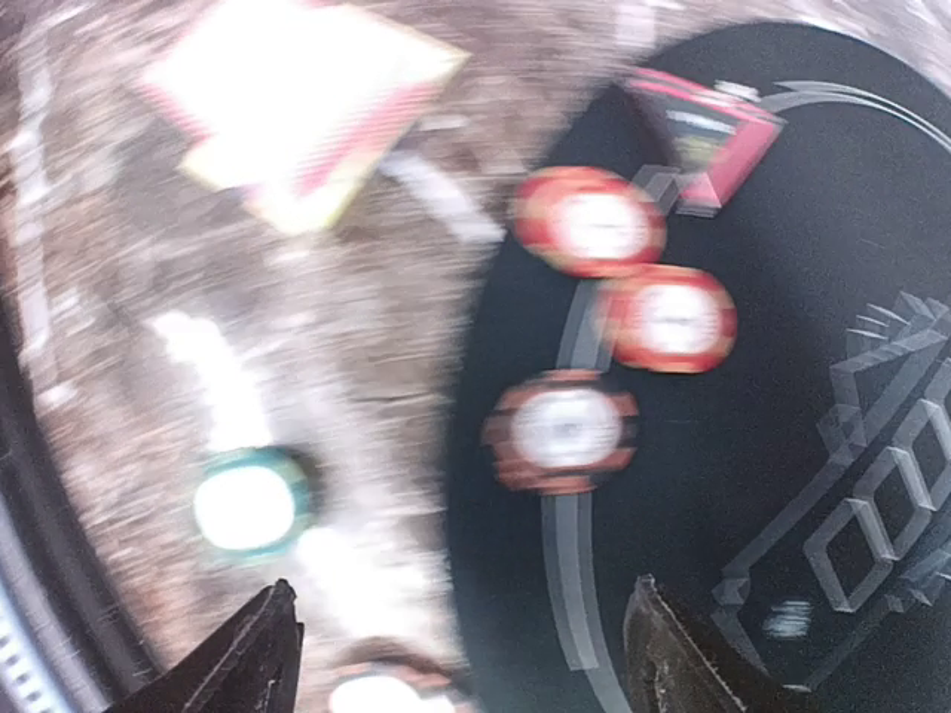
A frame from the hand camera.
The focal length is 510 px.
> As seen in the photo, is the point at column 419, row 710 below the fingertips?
yes
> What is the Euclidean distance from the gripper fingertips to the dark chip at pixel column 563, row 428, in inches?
3.3
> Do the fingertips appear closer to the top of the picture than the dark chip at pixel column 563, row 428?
no
